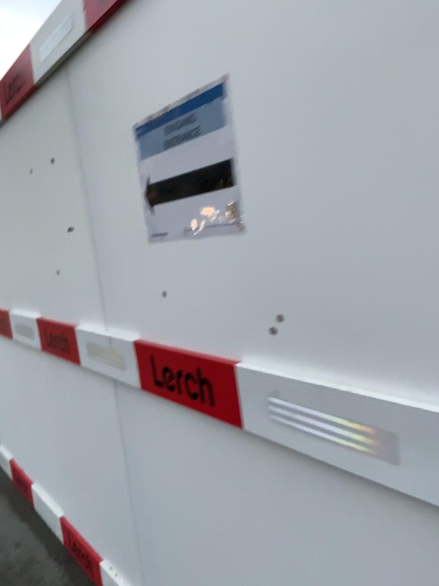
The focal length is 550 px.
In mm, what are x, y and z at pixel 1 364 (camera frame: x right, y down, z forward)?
(-1351, 442, 3380)

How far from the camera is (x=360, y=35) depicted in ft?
2.58

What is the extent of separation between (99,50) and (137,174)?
0.39 meters

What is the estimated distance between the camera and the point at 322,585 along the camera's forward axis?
107 cm

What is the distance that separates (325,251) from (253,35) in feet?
1.33

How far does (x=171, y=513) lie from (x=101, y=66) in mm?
1299

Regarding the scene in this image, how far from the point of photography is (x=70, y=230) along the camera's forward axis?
1920 mm

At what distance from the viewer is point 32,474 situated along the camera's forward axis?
316cm

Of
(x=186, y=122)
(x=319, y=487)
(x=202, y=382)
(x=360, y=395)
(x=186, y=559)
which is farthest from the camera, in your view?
(x=186, y=559)

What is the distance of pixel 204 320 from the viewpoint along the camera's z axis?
1.27 metres

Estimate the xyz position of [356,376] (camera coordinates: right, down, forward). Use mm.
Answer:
(223, 137, 903)

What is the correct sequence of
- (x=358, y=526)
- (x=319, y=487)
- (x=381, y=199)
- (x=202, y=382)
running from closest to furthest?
1. (x=381, y=199)
2. (x=358, y=526)
3. (x=319, y=487)
4. (x=202, y=382)

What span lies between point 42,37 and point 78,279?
2.64 feet

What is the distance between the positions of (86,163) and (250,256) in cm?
86

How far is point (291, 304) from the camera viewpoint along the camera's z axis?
3.29 ft

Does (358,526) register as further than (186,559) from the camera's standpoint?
No

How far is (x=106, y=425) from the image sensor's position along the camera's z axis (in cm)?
201

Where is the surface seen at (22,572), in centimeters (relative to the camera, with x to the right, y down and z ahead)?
(-89, 126, 247)

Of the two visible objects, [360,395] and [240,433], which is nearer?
[360,395]

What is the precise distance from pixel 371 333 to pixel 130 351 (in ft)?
3.07

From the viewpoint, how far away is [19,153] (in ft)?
7.53

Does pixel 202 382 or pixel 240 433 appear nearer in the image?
pixel 240 433

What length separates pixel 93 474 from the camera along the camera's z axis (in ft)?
7.26
